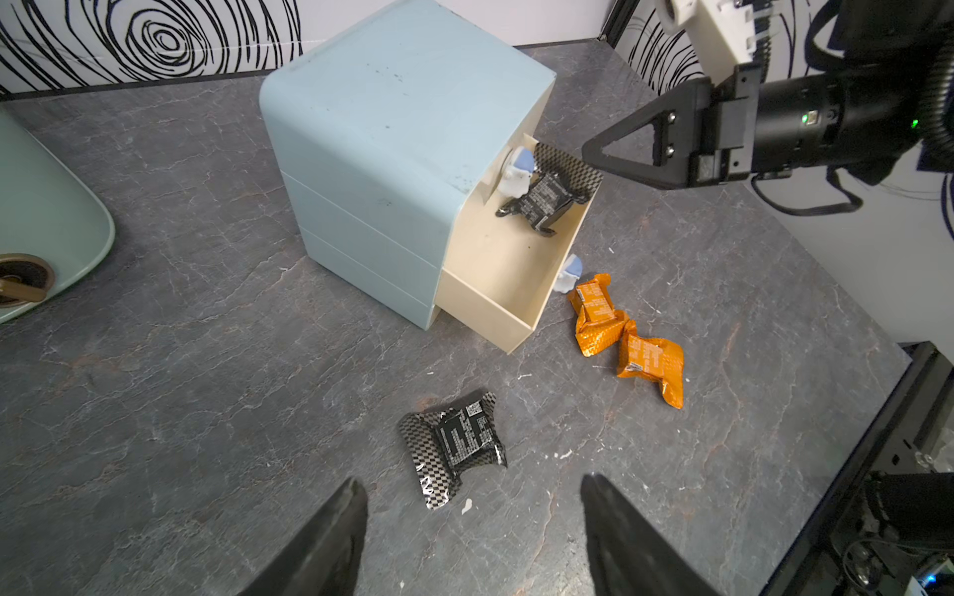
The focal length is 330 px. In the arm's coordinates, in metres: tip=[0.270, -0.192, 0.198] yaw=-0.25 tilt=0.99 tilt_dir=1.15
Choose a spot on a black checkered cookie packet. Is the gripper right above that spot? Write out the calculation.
Black checkered cookie packet: at (438, 479)
Spot straight below the gripper: (410, 494)
Offset right in the image: about 0.019 m
Offset up in the image: about 0.010 m
Image right, in the arm's axes = (cos(yaw), sin(yaw)) = (cos(-0.25), sin(-0.25)) = (0.969, -0.247)
Image up, in the arm's axes = (-sin(yaw), cos(yaw)) = (0.247, 0.969)
Move = offset right * image right + offset up * image up = 0.019 * (0.969, -0.247) + 0.010 * (0.247, 0.969) = (0.021, 0.005) m
Goal = tip + move = (0.270, -0.192) + (0.021, 0.005) = (0.291, -0.187) m
Length of the move = sqrt(0.021^2 + 0.005^2) = 0.022 m
Lined up (within 0.02 m)? 0.022 >= 0.02, so no
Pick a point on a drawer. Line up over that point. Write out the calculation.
Drawer: at (501, 263)
Spot straight below the gripper: (410, 494)
Offset right in the image: about 0.058 m
Offset up in the image: about 0.169 m
Image right, in the arm's axes = (cos(yaw), sin(yaw)) = (cos(-0.25), sin(-0.25)) = (0.969, -0.247)
Image up, in the arm's axes = (-sin(yaw), cos(yaw)) = (0.247, 0.969)
Move = offset right * image right + offset up * image up = 0.058 * (0.969, -0.247) + 0.169 * (0.247, 0.969) = (0.098, 0.149) m
Goal = tip + move = (0.270, -0.192) + (0.098, 0.149) = (0.368, -0.043) m
Length of the move = sqrt(0.098^2 + 0.149^2) = 0.178 m
Lined up before moving (within 0.02 m)? 0.178 >= 0.02, so no
